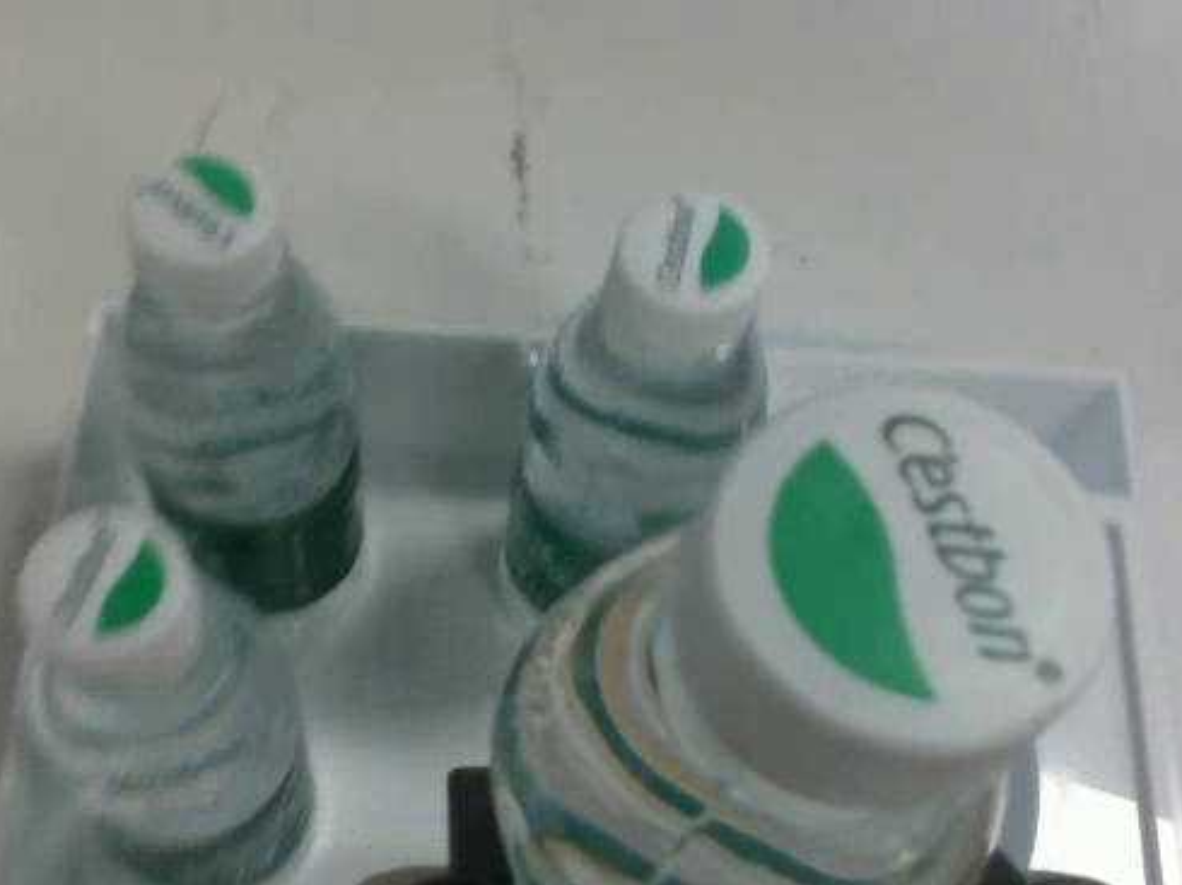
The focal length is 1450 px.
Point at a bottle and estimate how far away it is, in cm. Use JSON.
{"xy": [155, 710], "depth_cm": 29.2}
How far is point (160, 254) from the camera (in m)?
0.299
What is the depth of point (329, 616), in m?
0.453
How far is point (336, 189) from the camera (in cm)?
52.3
